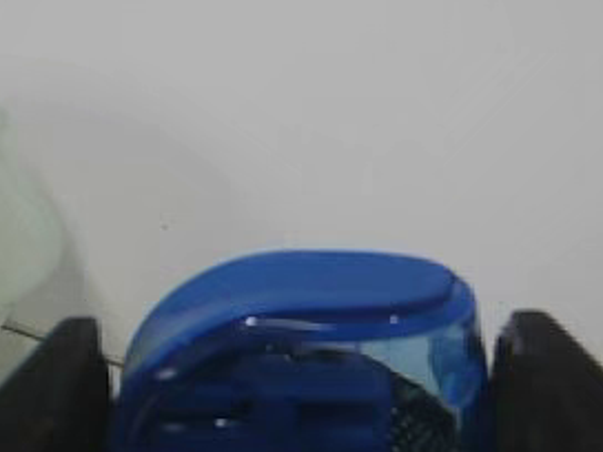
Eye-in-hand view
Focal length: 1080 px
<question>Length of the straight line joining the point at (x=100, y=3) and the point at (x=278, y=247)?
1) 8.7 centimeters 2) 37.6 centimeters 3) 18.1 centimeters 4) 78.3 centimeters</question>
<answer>3)</answer>
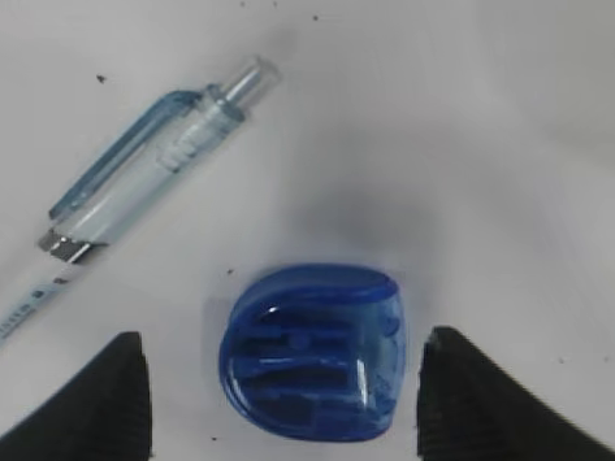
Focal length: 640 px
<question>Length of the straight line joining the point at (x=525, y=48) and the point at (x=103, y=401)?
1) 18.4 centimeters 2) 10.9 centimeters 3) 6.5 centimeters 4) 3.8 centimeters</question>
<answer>2)</answer>
